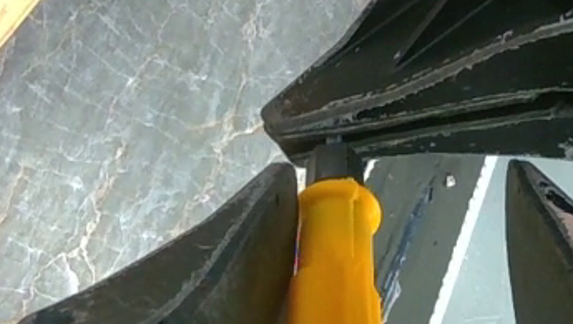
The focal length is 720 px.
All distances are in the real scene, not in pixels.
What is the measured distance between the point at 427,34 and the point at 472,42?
12 mm

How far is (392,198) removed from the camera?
0.49 meters

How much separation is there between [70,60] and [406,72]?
0.22 m

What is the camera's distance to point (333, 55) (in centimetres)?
18.7

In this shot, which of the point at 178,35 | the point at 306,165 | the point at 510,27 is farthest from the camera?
the point at 178,35

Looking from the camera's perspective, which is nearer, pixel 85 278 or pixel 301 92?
pixel 301 92

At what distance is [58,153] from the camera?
336mm

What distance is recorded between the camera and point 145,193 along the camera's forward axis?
1.199 feet

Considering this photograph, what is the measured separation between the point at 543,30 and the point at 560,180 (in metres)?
0.57

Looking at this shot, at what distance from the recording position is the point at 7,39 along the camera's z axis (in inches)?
12.68

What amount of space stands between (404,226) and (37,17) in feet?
0.91

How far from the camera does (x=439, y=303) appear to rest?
0.52 metres

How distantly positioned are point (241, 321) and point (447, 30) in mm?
95

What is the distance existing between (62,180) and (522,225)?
0.858 feet

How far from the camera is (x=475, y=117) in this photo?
0.523 ft

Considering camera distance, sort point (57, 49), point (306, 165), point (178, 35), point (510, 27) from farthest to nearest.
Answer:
point (178, 35) → point (57, 49) → point (306, 165) → point (510, 27)

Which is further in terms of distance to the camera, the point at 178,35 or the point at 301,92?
the point at 178,35

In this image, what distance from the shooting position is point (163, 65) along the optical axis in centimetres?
37.3

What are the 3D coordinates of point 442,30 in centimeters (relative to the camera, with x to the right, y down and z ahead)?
(3.7, -3.1, 16.7)

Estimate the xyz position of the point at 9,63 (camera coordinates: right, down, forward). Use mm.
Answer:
(-115, -42, 323)

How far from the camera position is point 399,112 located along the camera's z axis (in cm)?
16.3

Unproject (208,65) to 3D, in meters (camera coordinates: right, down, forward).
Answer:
(-0.040, -0.052, 0.393)

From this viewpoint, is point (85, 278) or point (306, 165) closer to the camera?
point (306, 165)
